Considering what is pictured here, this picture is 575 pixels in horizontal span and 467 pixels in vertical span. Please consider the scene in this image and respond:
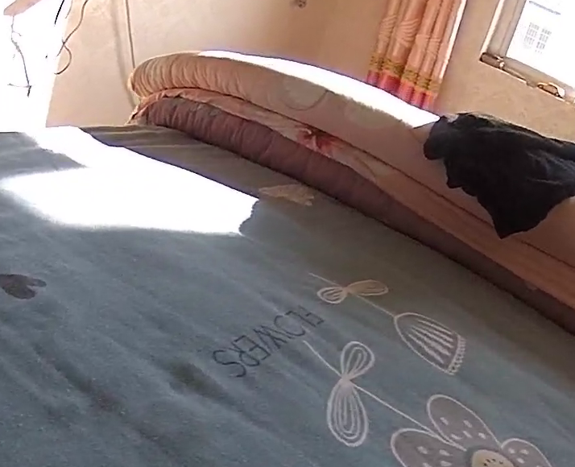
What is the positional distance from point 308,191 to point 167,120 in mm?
329

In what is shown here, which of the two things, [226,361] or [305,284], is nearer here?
[226,361]

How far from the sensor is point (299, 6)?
7.702 feet

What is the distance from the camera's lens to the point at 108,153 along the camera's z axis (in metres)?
0.830

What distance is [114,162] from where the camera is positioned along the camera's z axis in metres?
0.796

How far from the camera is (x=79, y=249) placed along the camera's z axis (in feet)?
1.684

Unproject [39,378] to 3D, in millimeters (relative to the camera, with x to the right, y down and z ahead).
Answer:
(-152, 86, 337)

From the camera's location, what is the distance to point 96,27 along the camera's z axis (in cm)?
153.8

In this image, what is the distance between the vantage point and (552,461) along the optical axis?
43.1 cm

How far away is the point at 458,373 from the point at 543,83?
213.3 cm

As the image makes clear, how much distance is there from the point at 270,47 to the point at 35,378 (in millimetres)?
2137

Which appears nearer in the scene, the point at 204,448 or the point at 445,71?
the point at 204,448

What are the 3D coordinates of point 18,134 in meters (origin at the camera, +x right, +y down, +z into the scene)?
(-0.389, -0.162, 0.820)

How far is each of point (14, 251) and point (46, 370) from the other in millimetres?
168

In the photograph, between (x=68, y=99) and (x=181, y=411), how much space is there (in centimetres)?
140.2

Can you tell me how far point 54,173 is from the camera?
687 mm

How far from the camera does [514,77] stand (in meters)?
2.293

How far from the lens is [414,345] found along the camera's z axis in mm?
531

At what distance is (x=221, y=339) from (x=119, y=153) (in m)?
0.493

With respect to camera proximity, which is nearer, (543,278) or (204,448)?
(204,448)

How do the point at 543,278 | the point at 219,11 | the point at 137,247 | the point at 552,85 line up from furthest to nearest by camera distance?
the point at 552,85 → the point at 219,11 → the point at 543,278 → the point at 137,247

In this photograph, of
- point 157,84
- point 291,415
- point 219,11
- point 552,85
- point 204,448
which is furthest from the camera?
point 552,85

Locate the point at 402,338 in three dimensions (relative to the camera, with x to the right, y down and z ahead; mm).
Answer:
(106, 93, 537)
